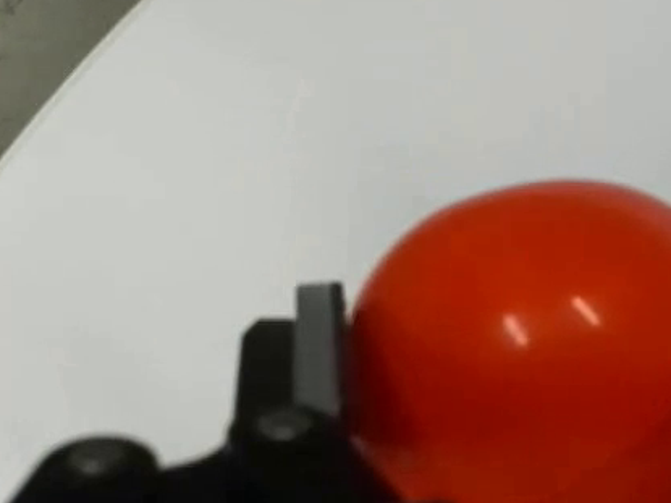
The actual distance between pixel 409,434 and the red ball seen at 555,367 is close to 2 cm.
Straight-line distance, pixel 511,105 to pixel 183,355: 9 cm.
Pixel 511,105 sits 23 cm from the camera.
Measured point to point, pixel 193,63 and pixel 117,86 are 2 cm apart.
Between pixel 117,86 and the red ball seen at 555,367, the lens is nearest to the red ball seen at 555,367.
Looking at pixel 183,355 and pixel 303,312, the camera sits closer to pixel 303,312.
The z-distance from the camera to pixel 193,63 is 26 cm.
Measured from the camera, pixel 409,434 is 16 cm away.
